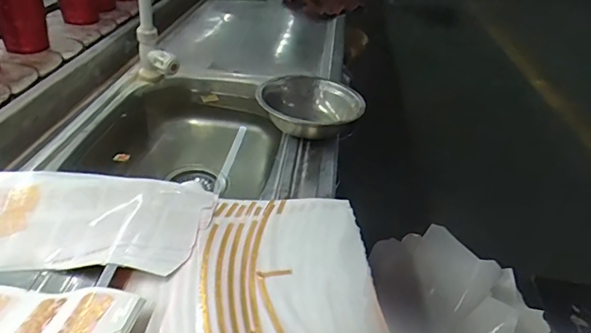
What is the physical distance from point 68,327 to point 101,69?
2.286 feet

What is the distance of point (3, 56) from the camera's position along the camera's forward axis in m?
0.875

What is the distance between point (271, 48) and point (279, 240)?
1109mm

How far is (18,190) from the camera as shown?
1.714 feet

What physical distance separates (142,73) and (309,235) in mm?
558

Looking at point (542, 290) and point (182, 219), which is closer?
point (182, 219)

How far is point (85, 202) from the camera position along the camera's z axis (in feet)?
1.681

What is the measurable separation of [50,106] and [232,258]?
19.54 inches

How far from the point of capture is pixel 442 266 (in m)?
0.975

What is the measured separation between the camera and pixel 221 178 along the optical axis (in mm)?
766

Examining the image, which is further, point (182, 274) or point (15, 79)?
point (15, 79)

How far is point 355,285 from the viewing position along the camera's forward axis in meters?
0.447

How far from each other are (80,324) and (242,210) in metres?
0.210

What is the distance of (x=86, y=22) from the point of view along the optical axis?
3.494 feet

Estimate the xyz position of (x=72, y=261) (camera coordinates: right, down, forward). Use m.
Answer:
(-0.223, 0.095, 0.455)

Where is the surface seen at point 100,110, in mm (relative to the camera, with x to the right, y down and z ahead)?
(-331, -94, 771)

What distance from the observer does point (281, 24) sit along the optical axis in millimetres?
1515

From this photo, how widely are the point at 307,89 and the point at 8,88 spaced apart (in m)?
0.489

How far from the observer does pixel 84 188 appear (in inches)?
20.62

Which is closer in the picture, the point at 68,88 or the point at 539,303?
the point at 68,88

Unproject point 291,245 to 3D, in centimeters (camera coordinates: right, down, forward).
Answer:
(-0.4, 8.5, 49.1)

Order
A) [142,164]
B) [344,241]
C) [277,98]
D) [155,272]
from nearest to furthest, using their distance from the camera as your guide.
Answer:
[155,272] → [344,241] → [277,98] → [142,164]

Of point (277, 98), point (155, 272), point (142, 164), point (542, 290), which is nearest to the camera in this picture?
point (155, 272)
